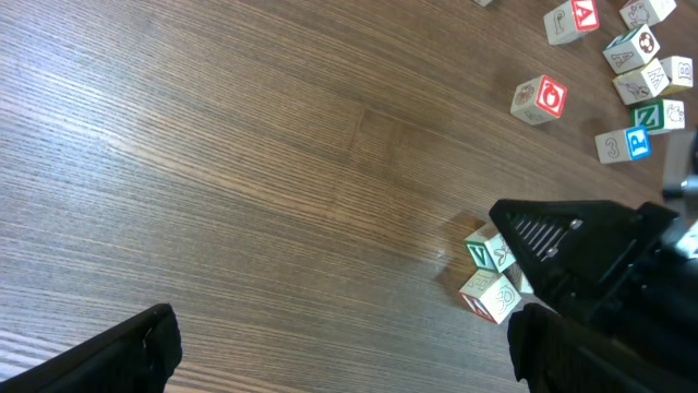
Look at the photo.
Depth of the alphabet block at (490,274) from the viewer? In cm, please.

29.2 centimetres or so.

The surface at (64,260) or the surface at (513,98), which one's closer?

The surface at (64,260) is in front.

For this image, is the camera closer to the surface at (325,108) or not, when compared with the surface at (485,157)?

Yes

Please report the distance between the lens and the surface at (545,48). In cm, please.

I'd estimate 34.7 centimetres.

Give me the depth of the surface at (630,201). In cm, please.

It's roughly 37.6 centimetres from the lens.

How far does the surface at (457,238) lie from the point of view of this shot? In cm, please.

I'd estimate 30.8 centimetres.

